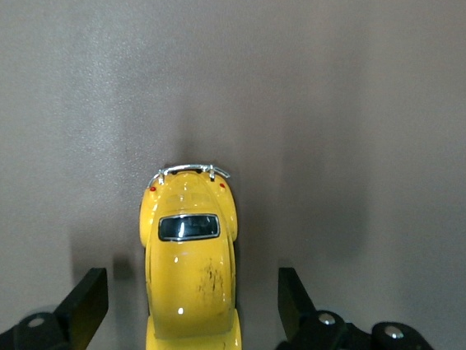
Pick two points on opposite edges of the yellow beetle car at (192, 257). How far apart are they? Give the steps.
Actual size ≈ 3.7 cm
Edges: (146, 259), (234, 256)
Apparent size = sqrt((234 - 146)^2 + (259 - 256)^2) = 88 px
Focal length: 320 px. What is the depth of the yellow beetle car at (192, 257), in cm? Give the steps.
Distance = focal length * actual size / apparent size = 320 * 3.7 / 88 = 13.5 cm
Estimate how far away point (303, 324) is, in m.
0.109
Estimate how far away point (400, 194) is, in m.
0.175
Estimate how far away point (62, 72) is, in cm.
15.4
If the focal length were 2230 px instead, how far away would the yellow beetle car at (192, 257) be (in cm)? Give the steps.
Distance = focal length * actual size / apparent size = 2230 * 3.7 / 88 = 93.8 cm
